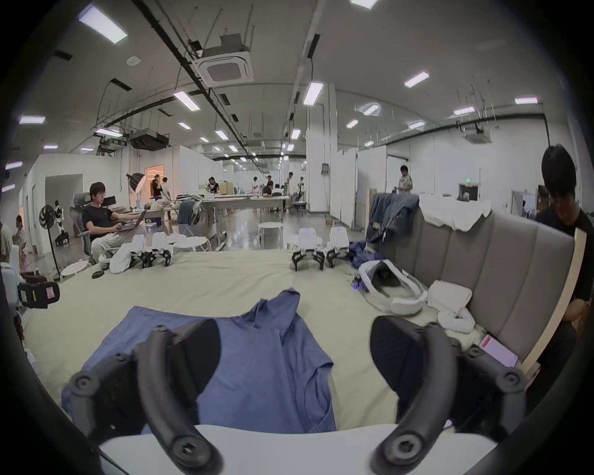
- Camera distance of the spot at pixel (181, 143)? I need it in metres.
- 6.02 meters.
- What depth would a depth sensor at the camera report for the spot at pixel (272, 95)? I need it in metres.
- 5.19 meters.
- Which one's further back, the spot at pixel (331, 316) or the spot at pixel (162, 257)?
- The spot at pixel (162, 257).
- Please compute the straight-line distance between the spot at pixel (162, 257) and the spot at pixel (203, 129). I need it in metres.
- 7.83 meters.
- I'm trying to tell which is farther from the camera, the spot at pixel (203, 129) or the spot at pixel (281, 283).
- The spot at pixel (203, 129).
- Work out how far the spot at pixel (331, 316) is from the spot at pixel (281, 283). I need it in metres.
- 0.27 meters.
- What's the distance from my viewpoint to the spot at pixel (286, 89)? I need it in metres.
- 4.92 meters.
- Roughly how far is the spot at pixel (272, 95) from the spot at pixel (181, 143) in the actual scene? I need it in metres.
- 4.46 meters.
